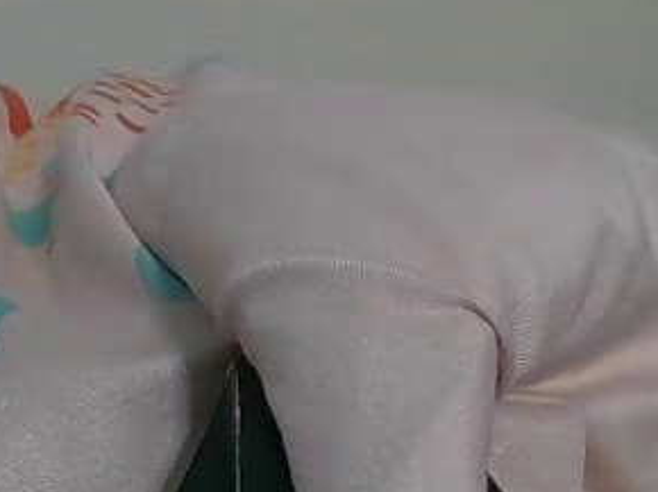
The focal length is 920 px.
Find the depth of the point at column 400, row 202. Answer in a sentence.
From the viewpoint of this photo, the point at column 400, row 202 is 11.4 cm away.
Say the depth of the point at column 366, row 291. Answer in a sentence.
Seen from the camera, the point at column 366, row 291 lies at a depth of 9.1 cm.
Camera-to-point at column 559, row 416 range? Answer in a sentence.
The estimated depth of the point at column 559, row 416 from the camera is 12.9 cm.
